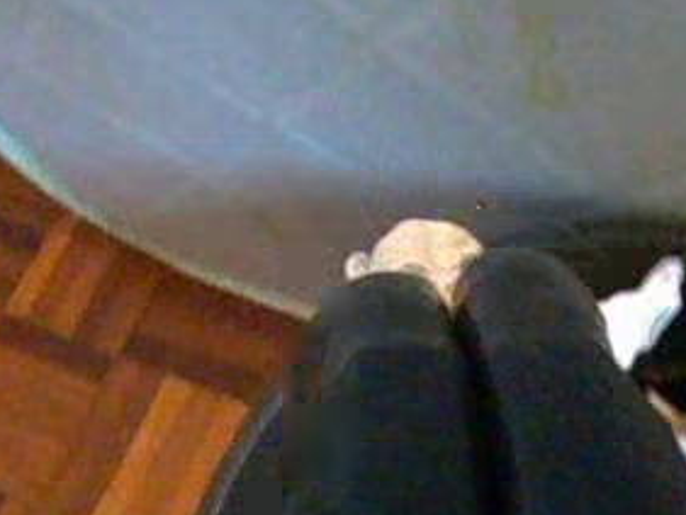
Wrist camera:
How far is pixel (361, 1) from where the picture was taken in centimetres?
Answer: Close to 28.3 cm.
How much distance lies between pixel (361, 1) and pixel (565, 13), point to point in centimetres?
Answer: The distance is about 6.3 cm.
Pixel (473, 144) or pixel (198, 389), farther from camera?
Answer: I'd go with pixel (198, 389).
